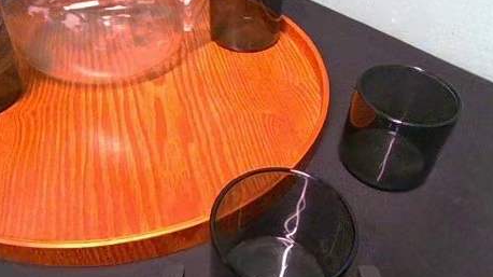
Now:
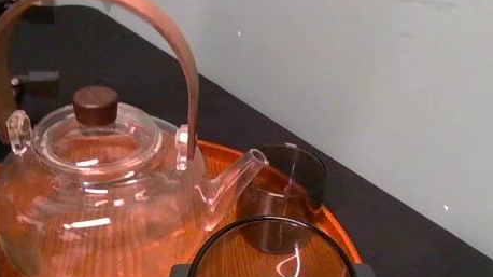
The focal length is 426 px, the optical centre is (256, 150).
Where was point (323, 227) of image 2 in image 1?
[287, 34]
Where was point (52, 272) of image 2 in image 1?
[60, 57]
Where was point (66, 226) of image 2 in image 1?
[66, 12]
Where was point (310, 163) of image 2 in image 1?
out of view
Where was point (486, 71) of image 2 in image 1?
out of view
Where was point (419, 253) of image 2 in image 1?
[369, 53]
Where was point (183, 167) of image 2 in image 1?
out of view
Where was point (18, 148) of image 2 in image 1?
out of view
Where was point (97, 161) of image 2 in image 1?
out of view
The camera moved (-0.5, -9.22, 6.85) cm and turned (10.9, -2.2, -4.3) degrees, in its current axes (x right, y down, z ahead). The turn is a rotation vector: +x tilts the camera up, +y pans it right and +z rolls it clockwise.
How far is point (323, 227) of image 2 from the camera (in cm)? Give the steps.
Match in image 1: (287, 34)
Lens distortion: small
Corrected for the turn = (287, 34) rotated by (-10.9, 2.2, 4.3) degrees = (308, 121)
Disparity in y = 121 - 227 = -106 px
Pixels from centre = 121 - 150 = -29 px
Depth = (focal length * move down - pixels from centre * move ahead) / disparity = (426 * (-9.22) - (-29) * 6.85) / (-106) = (-3927.72 - (-198.65)) / (-106) = -3729.07 / (-106) = 35.2 cm
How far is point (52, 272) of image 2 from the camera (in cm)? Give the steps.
Match in image 1: (60, 57)
Lens distortion: small
Corrected for the turn = (60, 57) rotated by (-10.9, 2.2, 4.3) degrees = (88, 127)
Disparity in y = 127 - 272 = -145 px
Pixels from centre = 127 - 150 = -23 px
Depth = (focal length * move down - pixels from centre * move ahead) / disparity = (426 * (-9.22) - (-23) * 6.85) / (-145) = (-3927.72 - (-157.55)) / (-145) = -3770.17 / (-145) = 26.0 cm
